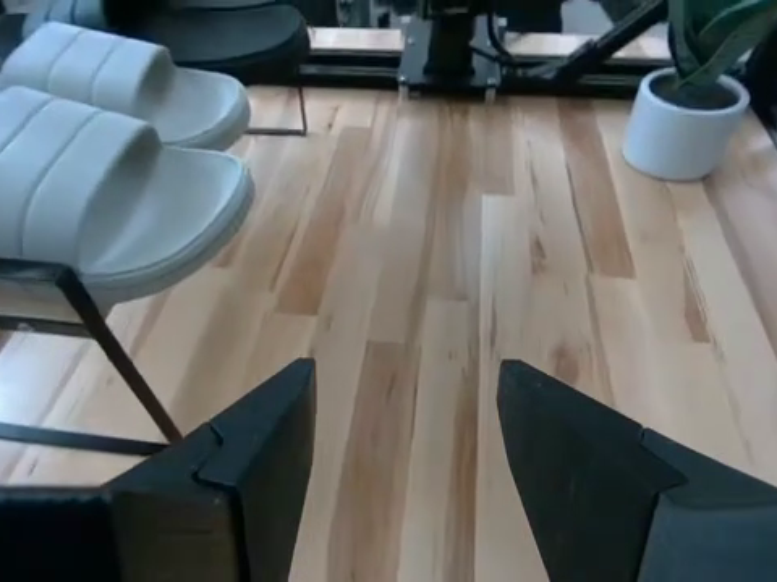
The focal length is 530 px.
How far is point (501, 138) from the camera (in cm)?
59.6
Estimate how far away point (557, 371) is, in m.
0.39
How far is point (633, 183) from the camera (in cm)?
53.3
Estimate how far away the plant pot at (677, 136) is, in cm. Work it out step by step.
Real size ≈ 9.4 cm
Edges: (633, 107), (729, 139)
Size in the image = √((729 - 633)² + (139 - 107)²) = 101 px
Depth = focal length · real size / size in the image = 530 · 9.4 / 101 = 49.3 cm
